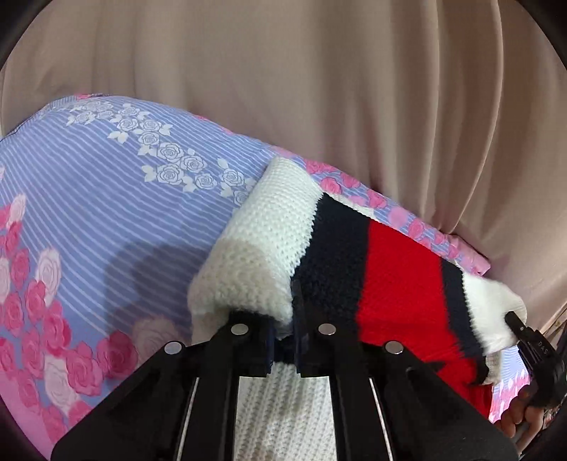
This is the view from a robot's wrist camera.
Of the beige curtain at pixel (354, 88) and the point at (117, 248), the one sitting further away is the beige curtain at pixel (354, 88).
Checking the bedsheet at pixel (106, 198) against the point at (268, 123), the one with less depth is the bedsheet at pixel (106, 198).
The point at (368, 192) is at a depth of 32.8 centimeters.
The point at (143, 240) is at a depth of 15.1 centimeters.
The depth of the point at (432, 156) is 24.5 centimeters.
